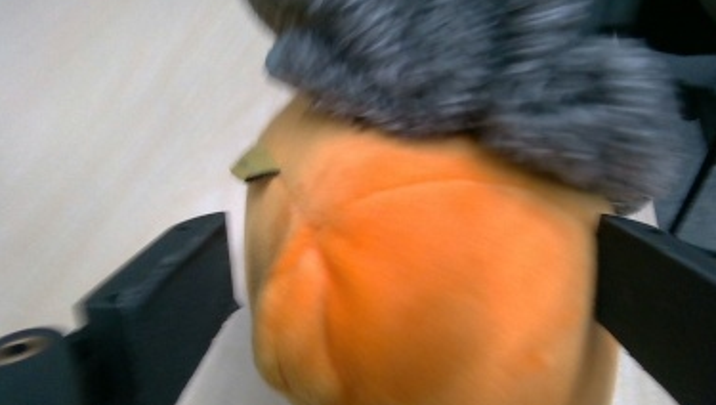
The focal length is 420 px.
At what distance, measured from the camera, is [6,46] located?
0.340 metres

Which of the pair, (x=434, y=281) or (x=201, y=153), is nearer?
(x=434, y=281)

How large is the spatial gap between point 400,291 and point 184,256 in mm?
38

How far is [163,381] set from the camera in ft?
0.216

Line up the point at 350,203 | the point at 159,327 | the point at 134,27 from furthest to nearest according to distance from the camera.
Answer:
the point at 134,27 > the point at 350,203 > the point at 159,327

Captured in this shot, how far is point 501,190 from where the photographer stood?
8.0 centimetres

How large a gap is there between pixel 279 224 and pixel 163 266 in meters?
0.024

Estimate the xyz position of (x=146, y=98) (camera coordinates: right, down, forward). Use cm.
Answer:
(-14.6, -7.2, 29.0)

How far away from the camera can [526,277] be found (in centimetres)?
7.6

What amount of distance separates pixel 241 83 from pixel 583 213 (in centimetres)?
26.0

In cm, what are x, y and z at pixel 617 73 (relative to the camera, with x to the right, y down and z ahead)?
(5.1, -2.5, 7.9)

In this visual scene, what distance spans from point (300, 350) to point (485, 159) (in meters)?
0.053

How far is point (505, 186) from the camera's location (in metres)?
0.081

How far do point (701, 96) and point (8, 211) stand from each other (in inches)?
63.03

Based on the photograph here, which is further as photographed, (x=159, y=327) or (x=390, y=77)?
(x=390, y=77)

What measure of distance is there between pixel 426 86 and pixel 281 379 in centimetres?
6.5

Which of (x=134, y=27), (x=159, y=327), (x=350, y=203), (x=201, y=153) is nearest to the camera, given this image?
(x=159, y=327)

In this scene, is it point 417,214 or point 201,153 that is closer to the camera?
point 417,214

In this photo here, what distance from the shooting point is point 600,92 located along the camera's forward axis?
0.081 m

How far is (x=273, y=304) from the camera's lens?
83 mm

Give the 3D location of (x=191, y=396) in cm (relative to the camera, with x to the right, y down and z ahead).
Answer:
(-6.7, 7.8, 16.8)

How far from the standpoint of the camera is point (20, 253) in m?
0.216

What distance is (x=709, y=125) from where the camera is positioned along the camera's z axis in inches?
44.61
